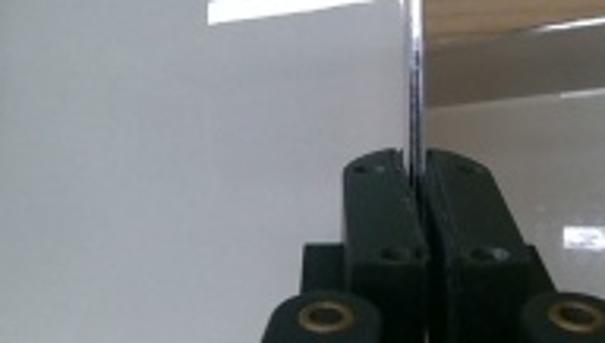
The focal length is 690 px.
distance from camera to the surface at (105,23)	18.4cm
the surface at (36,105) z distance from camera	18.9cm
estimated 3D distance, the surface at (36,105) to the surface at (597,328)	16.3cm
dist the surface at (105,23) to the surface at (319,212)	8.6cm
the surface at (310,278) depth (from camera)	8.4cm
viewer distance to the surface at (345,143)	14.0cm
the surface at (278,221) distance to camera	14.4cm
